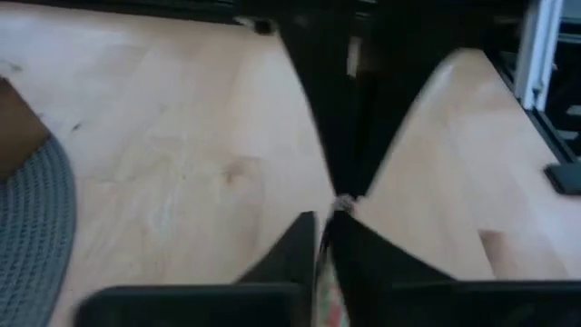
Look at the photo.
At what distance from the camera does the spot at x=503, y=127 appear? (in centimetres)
Around 26.3 cm
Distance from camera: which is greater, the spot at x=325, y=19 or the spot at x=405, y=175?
The spot at x=405, y=175
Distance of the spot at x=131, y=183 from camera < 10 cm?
No
